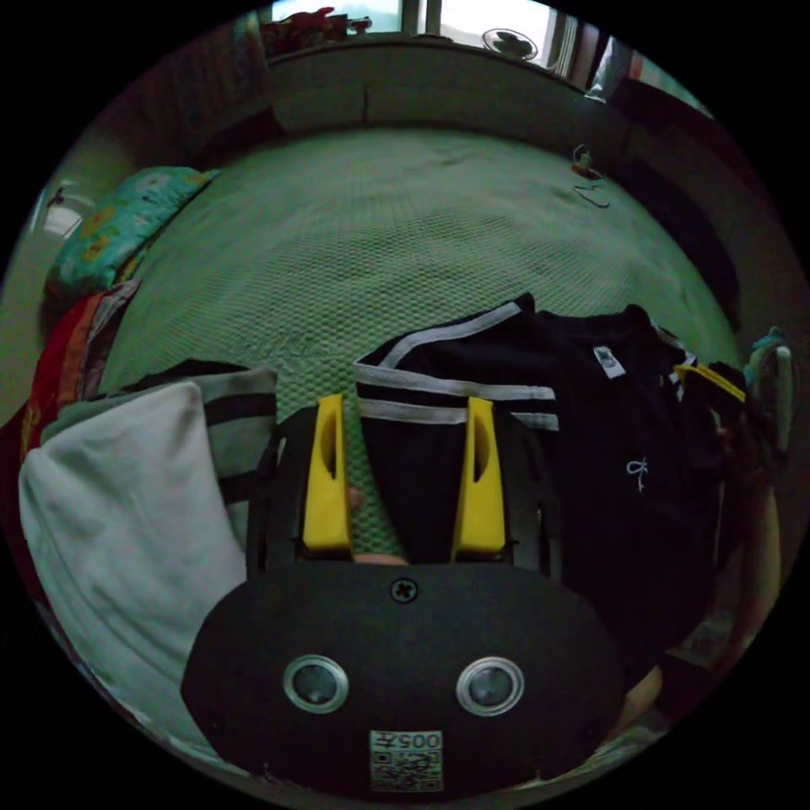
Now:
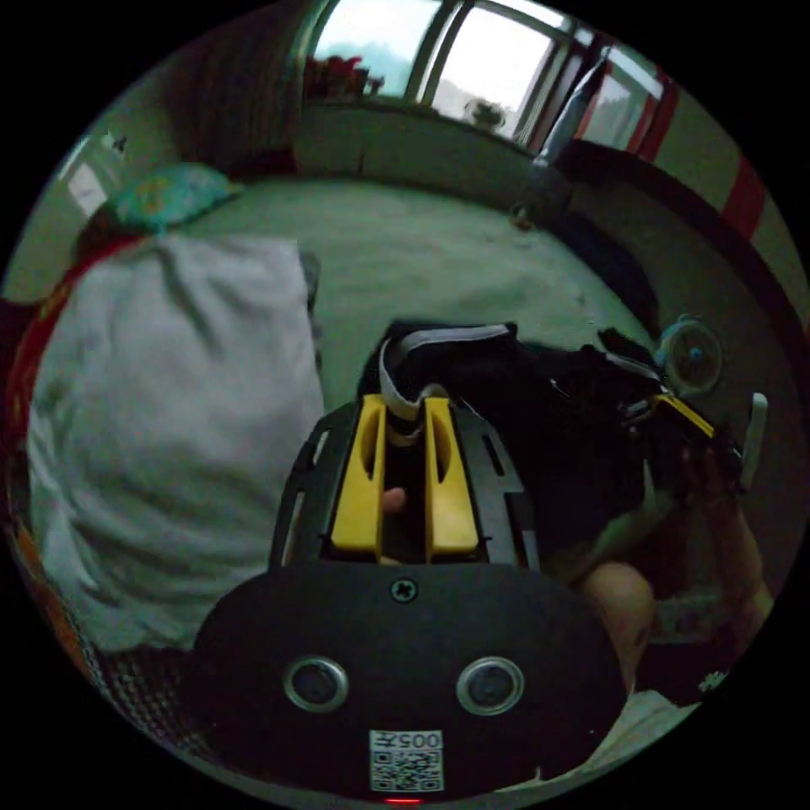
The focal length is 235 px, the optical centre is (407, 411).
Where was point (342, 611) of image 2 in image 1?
on the gripper
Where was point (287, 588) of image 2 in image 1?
on the gripper
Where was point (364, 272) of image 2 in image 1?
[382, 314]
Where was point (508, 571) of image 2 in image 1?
on the gripper
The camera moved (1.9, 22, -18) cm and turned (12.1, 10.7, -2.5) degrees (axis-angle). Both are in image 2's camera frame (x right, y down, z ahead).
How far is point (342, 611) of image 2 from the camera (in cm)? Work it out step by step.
In image 1: it moves with the camera, so can't triangulate
Depth by eye ≈ 4.1 cm
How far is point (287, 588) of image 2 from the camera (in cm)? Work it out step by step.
In image 1: it moves with the camera, so can't triangulate
Depth by eye ≈ 4.4 cm
